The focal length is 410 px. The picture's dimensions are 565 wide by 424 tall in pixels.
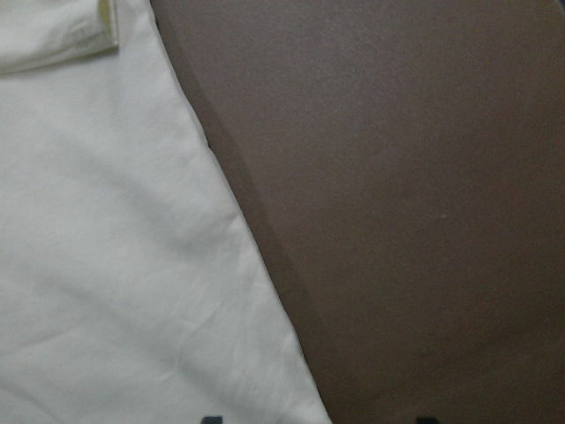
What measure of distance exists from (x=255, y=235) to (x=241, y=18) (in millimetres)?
109

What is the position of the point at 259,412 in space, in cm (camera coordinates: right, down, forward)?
(-1.0, 8.2, 16.5)

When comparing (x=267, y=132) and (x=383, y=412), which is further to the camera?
(x=267, y=132)

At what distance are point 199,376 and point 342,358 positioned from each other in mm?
62

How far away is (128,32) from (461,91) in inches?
6.68

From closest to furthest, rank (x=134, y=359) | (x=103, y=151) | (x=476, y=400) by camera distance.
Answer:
(x=476, y=400)
(x=134, y=359)
(x=103, y=151)

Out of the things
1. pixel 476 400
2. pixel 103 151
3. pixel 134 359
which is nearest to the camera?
pixel 476 400

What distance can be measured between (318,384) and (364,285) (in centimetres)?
4.5

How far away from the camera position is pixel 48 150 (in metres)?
0.214

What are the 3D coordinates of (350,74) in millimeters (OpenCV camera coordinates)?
(31, -62, 186)

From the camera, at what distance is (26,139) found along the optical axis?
218mm

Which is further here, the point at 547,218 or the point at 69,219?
the point at 69,219

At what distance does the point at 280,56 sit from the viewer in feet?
0.640

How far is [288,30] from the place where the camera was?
196 millimetres

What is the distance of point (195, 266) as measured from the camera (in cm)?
18.5

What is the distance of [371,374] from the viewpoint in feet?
0.537

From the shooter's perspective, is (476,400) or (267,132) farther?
(267,132)

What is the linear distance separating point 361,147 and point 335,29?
0.059 meters

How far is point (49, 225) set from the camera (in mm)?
206

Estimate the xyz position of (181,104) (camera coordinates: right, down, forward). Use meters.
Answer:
(-0.050, -0.052, 0.200)

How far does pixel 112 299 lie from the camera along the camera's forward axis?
0.192 metres

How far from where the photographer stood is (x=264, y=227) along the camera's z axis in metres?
0.184
